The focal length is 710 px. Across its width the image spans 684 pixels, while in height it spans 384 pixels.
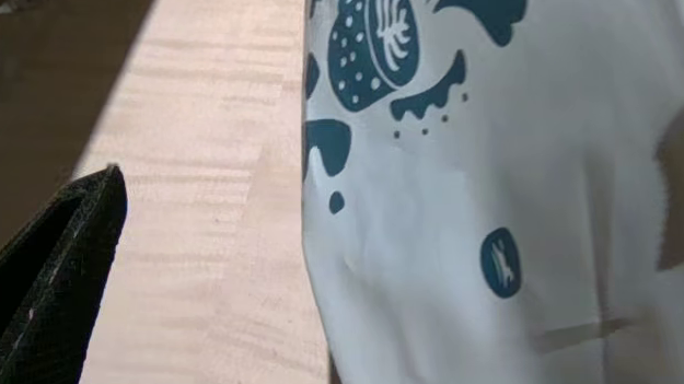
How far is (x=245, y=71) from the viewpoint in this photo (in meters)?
0.342

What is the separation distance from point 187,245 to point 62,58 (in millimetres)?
130

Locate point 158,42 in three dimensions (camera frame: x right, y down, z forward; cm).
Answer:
(-9.1, -7.4, 35.5)

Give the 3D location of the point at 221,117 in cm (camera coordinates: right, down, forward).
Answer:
(-5.5, -3.4, 32.7)

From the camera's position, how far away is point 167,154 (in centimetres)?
31.5

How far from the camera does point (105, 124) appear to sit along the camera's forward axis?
0.327 meters

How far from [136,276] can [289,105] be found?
0.106m

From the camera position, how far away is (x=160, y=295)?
10.89 inches

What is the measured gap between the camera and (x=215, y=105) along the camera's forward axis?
33.1 cm

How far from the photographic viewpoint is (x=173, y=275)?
0.282 m

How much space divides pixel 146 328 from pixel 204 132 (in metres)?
0.096

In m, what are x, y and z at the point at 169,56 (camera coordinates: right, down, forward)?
(-0.084, -0.066, 0.349)

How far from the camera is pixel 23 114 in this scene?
331mm

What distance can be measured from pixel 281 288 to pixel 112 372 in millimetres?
70

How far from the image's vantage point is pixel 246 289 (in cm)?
27.7

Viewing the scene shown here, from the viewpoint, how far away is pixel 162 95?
0.335 m
